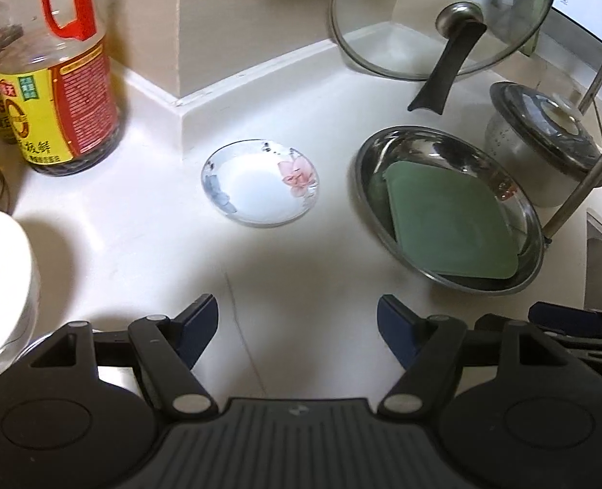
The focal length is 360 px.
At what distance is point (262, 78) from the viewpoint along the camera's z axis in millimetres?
349

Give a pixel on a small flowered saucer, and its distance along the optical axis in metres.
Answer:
(259, 182), 0.329 metres

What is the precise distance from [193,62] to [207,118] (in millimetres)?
58

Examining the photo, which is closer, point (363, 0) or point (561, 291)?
point (561, 291)

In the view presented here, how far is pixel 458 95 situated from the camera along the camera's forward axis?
1.743ft

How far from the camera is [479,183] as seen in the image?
368 mm

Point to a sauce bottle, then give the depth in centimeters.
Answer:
[55, 51], 19.9 centimeters

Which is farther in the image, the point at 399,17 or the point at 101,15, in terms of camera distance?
the point at 399,17

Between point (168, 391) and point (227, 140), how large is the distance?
322 mm

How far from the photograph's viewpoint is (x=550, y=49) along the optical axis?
47.9 cm

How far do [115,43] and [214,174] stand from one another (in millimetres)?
188

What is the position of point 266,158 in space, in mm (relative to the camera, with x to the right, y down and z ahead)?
(-33, -82, 337)

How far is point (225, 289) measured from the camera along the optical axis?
0.26 m

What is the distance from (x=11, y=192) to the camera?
26.8 centimetres

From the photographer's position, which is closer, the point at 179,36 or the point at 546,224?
the point at 179,36

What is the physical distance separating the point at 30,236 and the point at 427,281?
349 mm

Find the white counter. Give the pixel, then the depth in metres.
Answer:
[123,255], 0.261 metres

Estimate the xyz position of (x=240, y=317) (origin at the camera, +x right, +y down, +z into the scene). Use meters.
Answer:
(-0.043, 0.052, 0.252)

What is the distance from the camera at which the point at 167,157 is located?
32.7cm

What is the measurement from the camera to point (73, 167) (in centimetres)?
28.4
